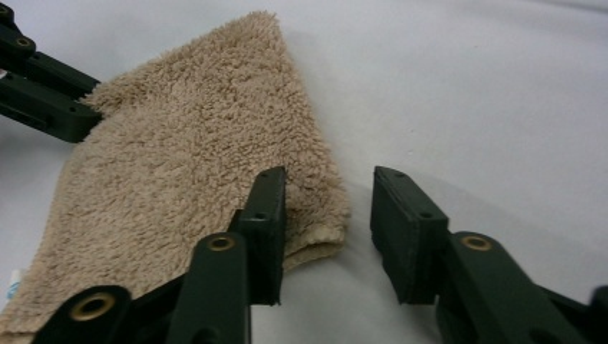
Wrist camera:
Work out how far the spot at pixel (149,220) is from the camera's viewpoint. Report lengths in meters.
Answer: 0.111 meters
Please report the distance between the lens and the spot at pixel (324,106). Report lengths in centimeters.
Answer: 14.3 centimeters
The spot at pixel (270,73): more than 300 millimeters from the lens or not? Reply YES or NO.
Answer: NO
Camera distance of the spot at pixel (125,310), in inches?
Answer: 2.1 inches
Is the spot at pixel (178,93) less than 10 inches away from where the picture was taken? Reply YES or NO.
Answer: YES
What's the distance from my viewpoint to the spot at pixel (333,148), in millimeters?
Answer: 131 millimeters
